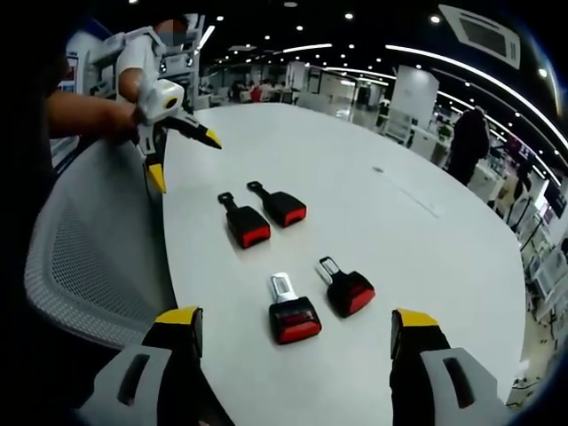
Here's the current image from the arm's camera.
Q: distance between the spot at x=196, y=171 and the spot at x=193, y=287, in inches?
Answer:
13.3 in or so.
what depth is the spot at x=209, y=218 at
Give it in inches.
Answer:
Roughly 12.7 in.
Say whether the spot at x=192, y=217 is located less than 7.6 in from the camera that shot this. Write 1 for yes and 0 for no.
Answer:
0
Find how much deeper the spot at x=402, y=87 is than the spot at x=330, y=164 in this image. Give it in inches.
Answer:
107.6 in farther.
Compare the depth of the spot at x=196, y=171 and the spot at x=193, y=287. Which is farther?
Answer:
Looks like the spot at x=196, y=171.
The spot at x=330, y=164 to the spot at x=402, y=87, how far, in inches?
Answer:
It's about 198.6 in.
How far does the spot at x=373, y=332 lie from the point of view of this shot, in inches?
Answer:
The depth is 7.7 in.
